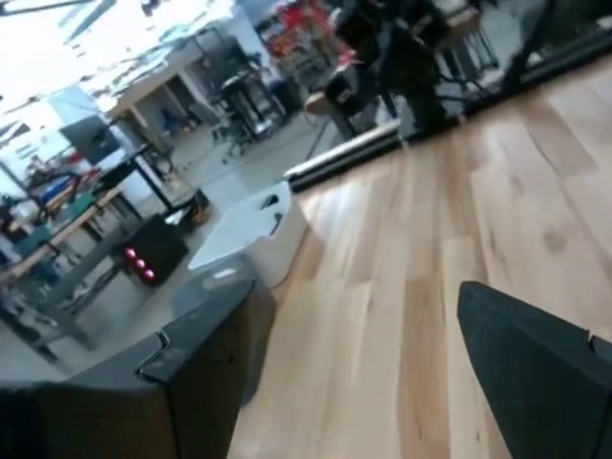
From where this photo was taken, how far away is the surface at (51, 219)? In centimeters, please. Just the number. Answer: 364.5
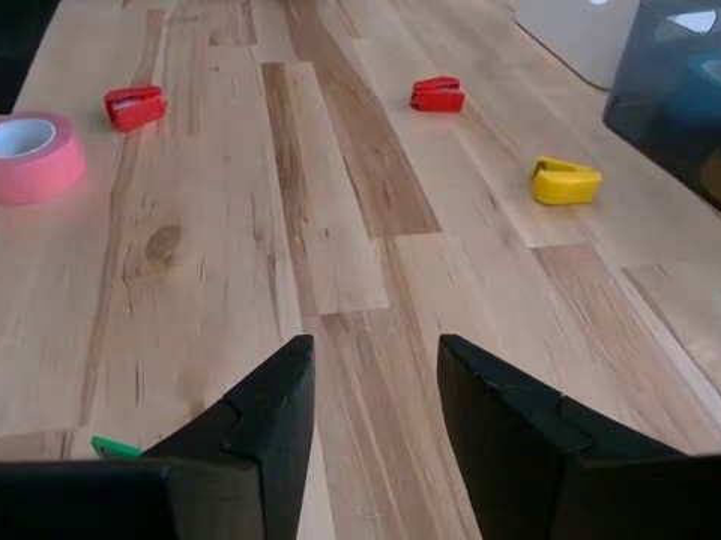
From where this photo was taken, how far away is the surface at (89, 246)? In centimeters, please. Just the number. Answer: 24.9
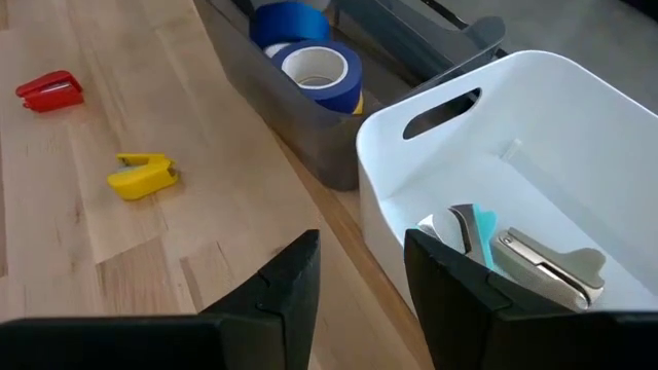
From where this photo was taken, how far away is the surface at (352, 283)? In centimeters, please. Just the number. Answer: 19.6
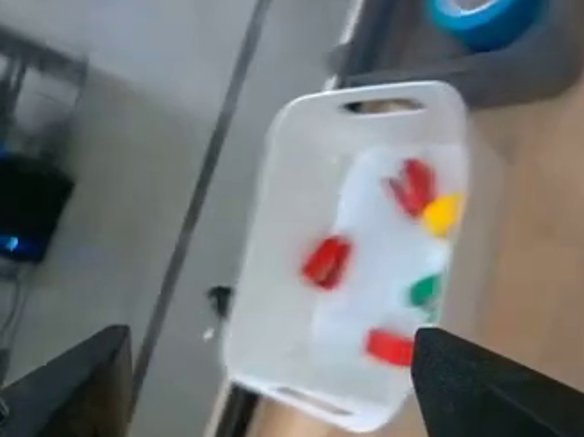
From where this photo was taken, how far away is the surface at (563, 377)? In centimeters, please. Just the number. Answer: 33.2
